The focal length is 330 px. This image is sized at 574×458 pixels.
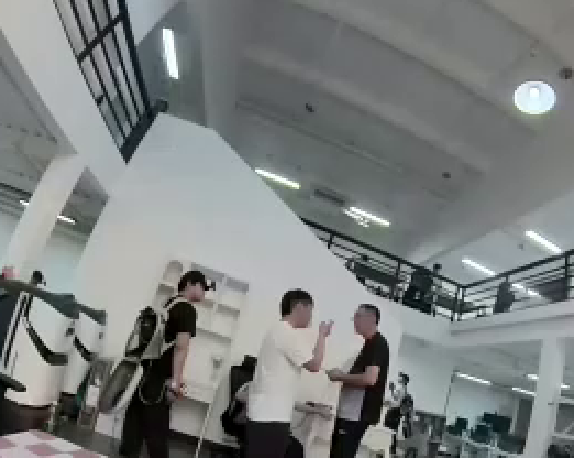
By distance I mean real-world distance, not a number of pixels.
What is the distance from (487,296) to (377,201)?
10.949 feet

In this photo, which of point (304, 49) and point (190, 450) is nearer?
point (190, 450)

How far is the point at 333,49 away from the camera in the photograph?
517.1 centimetres

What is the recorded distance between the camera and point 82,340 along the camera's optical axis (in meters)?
2.92

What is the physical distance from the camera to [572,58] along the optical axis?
3422 millimetres

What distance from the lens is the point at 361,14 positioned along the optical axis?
4.52m

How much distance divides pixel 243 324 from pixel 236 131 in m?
4.90

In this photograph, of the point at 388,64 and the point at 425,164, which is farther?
the point at 425,164

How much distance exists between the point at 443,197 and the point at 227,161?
4.67 metres

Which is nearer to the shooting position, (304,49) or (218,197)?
(218,197)

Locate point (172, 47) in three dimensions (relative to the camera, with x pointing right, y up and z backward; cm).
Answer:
(-183.4, 285.4, -518.2)

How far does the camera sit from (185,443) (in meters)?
2.94

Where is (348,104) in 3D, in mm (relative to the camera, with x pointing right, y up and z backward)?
(1018, 2218, -5857)

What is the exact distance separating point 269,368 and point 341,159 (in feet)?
18.26

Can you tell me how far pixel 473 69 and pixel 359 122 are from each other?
2.20m

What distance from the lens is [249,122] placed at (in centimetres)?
694.4

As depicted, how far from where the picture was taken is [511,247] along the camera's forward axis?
5.72 metres

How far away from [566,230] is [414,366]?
379.4 centimetres

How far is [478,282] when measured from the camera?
5096 mm

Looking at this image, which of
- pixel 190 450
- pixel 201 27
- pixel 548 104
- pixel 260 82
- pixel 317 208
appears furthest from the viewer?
pixel 317 208

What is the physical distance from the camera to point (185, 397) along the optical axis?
3126 millimetres

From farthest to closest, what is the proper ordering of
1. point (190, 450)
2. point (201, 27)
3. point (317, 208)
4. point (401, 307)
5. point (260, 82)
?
1. point (317, 208)
2. point (260, 82)
3. point (401, 307)
4. point (201, 27)
5. point (190, 450)

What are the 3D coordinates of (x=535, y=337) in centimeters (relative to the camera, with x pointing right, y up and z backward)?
(309.0, -127.3, -329.5)
